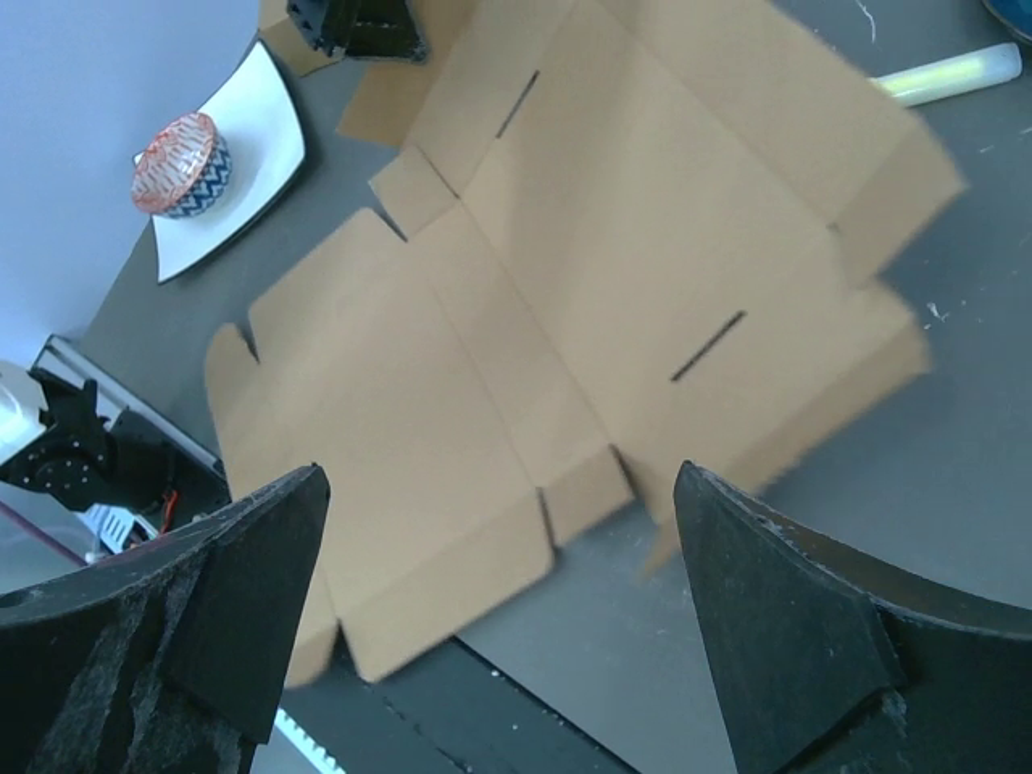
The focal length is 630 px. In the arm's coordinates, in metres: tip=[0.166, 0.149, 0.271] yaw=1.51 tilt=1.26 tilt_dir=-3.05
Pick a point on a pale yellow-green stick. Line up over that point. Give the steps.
Pale yellow-green stick: at (952, 73)
Going straight down, the gripper lands at: (691, 568)
Error right in the image ≈ 0.186 m
Error up in the image ≈ 0.283 m
Image right, in the arm's axes = (cos(yaw), sin(yaw)) = (cos(1.51), sin(1.51)) = (0.061, 0.998)
Image up, in the arm's axes = (-sin(yaw), cos(yaw)) = (-0.998, 0.061)
Move = error right × image right + error up × image up = 0.186 × (0.061, 0.998) + 0.283 × (-0.998, 0.061) = (-0.271, 0.203) m
Goal = tip + move = (0.166, 0.149) + (-0.271, 0.203) = (-0.105, 0.352) m
Length of the move = √((-0.271)² + 0.203²) = 0.339 m
Lined up before moving (within 0.02 m)? 0.339 ≥ 0.02, so no
